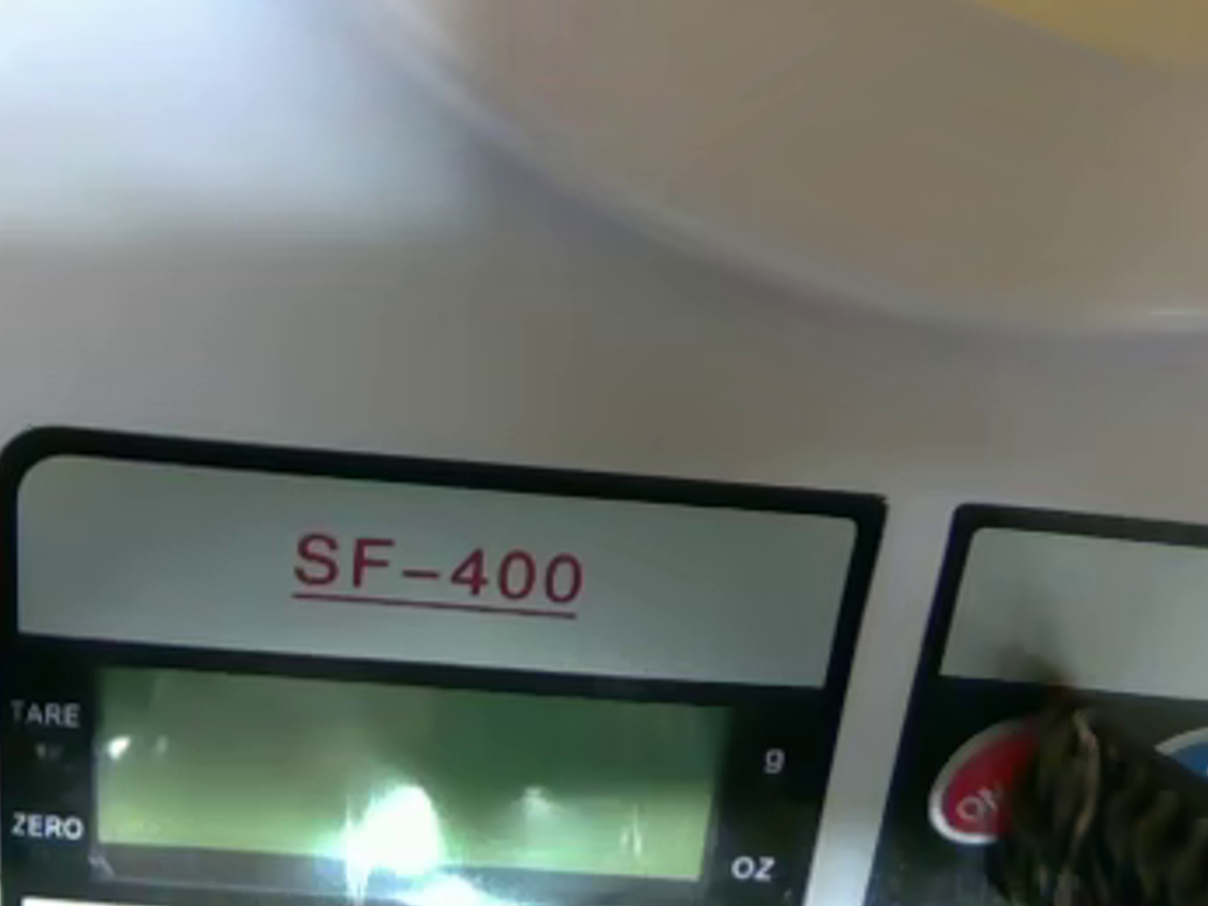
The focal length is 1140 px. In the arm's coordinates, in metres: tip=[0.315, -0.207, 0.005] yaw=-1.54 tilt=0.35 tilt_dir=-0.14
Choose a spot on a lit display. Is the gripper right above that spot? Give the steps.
Lit display: at (414, 785)
Spot straight below the gripper: (476, 787)
Offset right in the picture: about -0.005 m
Offset up in the picture: about 0.001 m
Picture right, in the arm's axes = (cos(yaw), sin(yaw)) = (cos(-1.54), sin(-1.54)) = (0.031, -1.000)
Picture up, in the arm's axes = (-sin(yaw), cos(yaw)) = (1.000, 0.031)
Move = offset right * picture right + offset up * picture up = -0.005 * (0.031, -1.000) + 0.001 * (1.000, 0.031) = (0.001, 0.005) m
Goal = tip + move = (0.315, -0.207) + (0.001, 0.005) = (0.316, -0.202) m
Length of the move = sqrt(0.001^2 + 0.005^2) = 0.005 m
Lined up (within 0.02 m)? 0.005 < 0.02, so yes
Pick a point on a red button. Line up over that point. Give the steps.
Red button: at (978, 785)
Spot straight below the gripper: (476, 787)
Offset right in the picture: about 0.042 m
Offset up in the picture: about 0.001 m
Picture right, in the arm's axes = (cos(yaw), sin(yaw)) = (cos(-1.54), sin(-1.54)) = (0.031, -1.000)
Picture up, in the arm's axes = (-sin(yaw), cos(yaw)) = (1.000, 0.031)
Move = offset right * picture right + offset up * picture up = 0.042 * (0.031, -1.000) + 0.001 * (1.000, 0.031) = (0.002, -0.042) m
Goal = tip + move = (0.315, -0.207) + (0.002, -0.042) = (0.317, -0.249) m
Length of the move = sqrt(0.002^2 + (-0.042)^2) = 0.042 m
Lined up before the move (within 0.02 m)? 0.042 >= 0.02, so no
